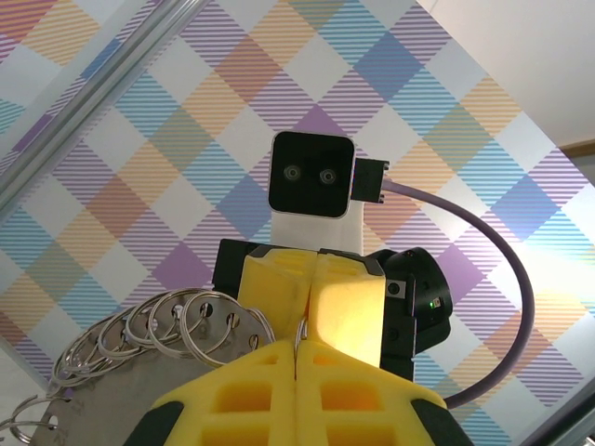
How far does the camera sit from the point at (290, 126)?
Maybe 0.656 m.

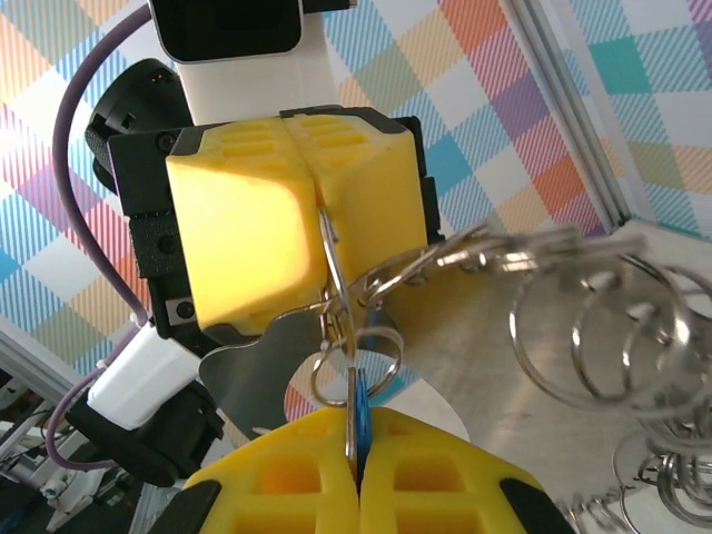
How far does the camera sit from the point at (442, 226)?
Maybe 0.820 m.

